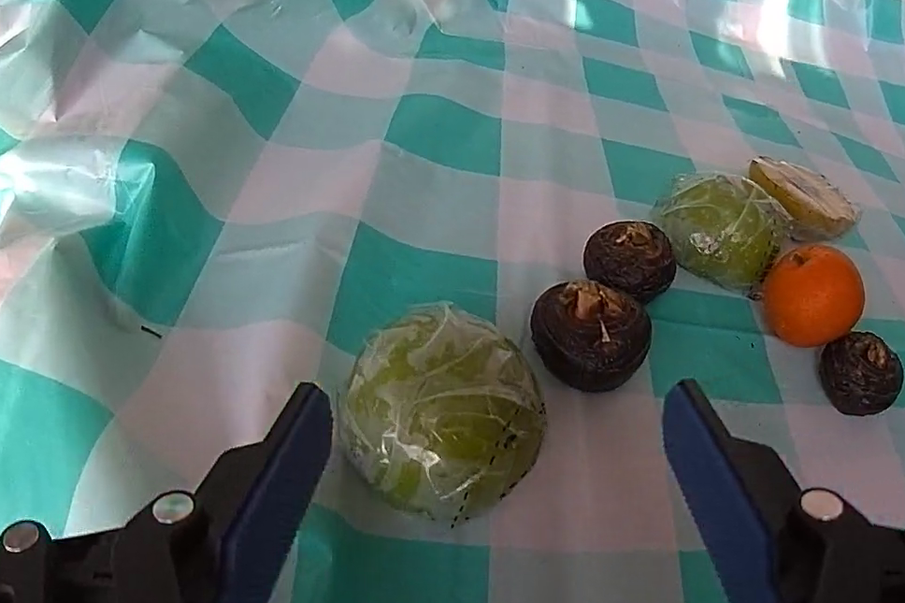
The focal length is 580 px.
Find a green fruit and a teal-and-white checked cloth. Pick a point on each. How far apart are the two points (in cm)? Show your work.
Green fruit: at (442, 406), depth ~ 13.7 cm
Teal-and-white checked cloth: at (323, 64), depth ~ 30.2 cm
Difference across the image ~ 16.5 cm
Depth difference = 30.2 - 13.7 = 16.5 cm
Straight-line distance = sqrt(difference across the image**2 + depth difference**2) = sqrt(16.5**2 + 16.5**2) = 23.3 cm
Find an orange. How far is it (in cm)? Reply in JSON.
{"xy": [811, 292], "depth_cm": 19.9}
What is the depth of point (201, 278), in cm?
18.4
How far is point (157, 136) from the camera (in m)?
0.185
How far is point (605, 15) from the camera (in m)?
0.459
